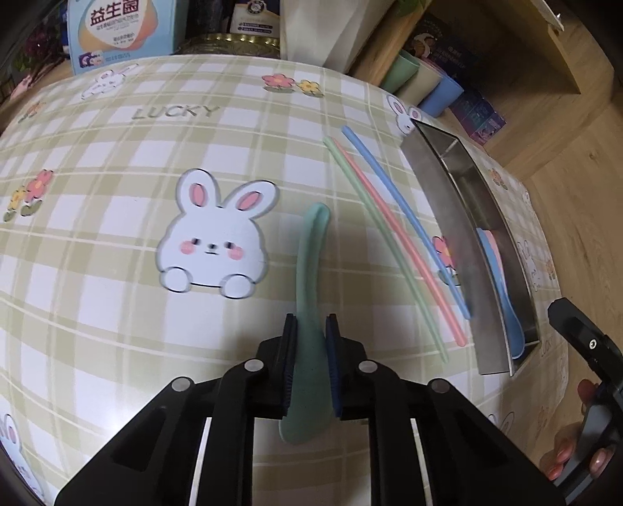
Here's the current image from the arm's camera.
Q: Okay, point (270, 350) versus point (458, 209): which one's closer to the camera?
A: Point (270, 350).
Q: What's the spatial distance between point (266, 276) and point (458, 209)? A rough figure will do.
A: 7 inches.
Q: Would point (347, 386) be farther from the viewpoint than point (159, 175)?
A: No.
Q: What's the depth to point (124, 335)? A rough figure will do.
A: 4 inches.
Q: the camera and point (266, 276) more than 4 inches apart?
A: Yes.
